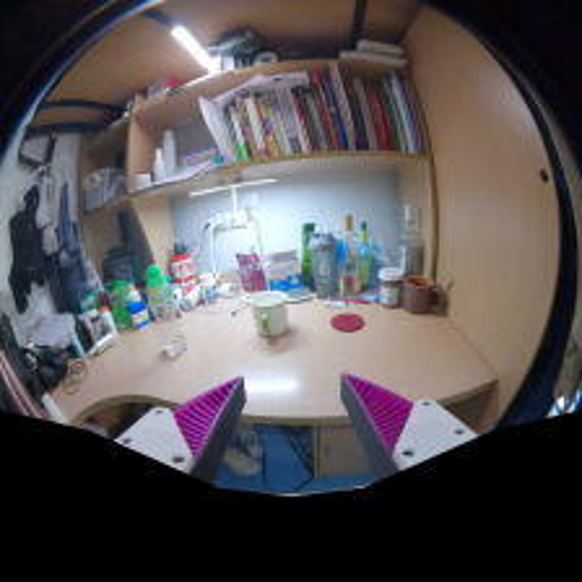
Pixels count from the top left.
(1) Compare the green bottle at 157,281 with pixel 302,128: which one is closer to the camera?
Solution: green bottle at 157,281
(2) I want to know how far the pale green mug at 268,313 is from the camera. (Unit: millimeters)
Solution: 548
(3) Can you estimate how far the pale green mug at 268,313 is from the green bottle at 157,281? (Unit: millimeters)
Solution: 277
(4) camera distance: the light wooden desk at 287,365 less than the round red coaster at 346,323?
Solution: Yes
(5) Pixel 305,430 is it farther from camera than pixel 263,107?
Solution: Yes
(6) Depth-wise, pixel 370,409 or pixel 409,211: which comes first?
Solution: pixel 370,409
